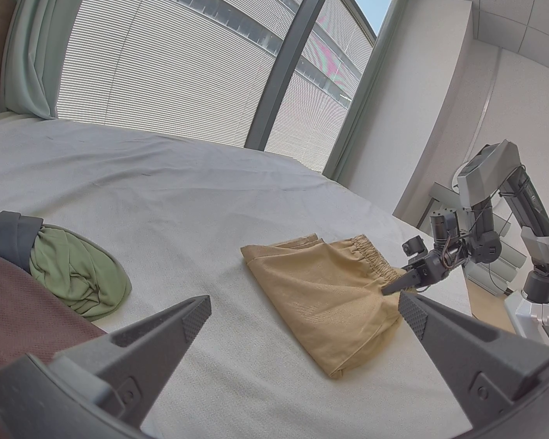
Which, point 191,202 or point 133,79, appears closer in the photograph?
point 191,202

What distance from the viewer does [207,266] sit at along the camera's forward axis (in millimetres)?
314

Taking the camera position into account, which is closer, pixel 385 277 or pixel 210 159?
pixel 385 277

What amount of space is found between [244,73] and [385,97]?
4.910 feet

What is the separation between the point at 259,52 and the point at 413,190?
2.15 m

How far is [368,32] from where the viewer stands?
146.4 cm

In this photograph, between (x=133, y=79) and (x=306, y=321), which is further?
(x=133, y=79)

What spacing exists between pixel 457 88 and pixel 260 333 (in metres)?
3.05

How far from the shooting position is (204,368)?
186mm

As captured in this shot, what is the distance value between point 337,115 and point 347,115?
0.11 m

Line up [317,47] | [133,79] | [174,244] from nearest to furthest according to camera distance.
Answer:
1. [174,244]
2. [133,79]
3. [317,47]

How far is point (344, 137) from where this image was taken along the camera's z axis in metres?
1.90

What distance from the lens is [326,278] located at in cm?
33.9

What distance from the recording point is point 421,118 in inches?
59.41

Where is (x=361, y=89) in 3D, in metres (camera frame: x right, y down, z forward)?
(0.860, -1.320, 1.672)

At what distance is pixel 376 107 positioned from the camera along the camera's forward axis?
5.781 feet

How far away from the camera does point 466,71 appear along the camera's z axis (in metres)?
1.44

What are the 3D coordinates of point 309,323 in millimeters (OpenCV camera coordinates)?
(43, 137, 249)

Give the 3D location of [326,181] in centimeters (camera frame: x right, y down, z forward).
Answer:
(33.6, -24.5, 126.5)

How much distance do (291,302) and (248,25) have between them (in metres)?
1.54

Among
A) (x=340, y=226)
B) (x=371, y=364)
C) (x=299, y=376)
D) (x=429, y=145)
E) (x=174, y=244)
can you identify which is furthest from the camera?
(x=429, y=145)

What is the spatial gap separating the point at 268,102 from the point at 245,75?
0.858 feet

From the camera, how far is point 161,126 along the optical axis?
103.6 cm
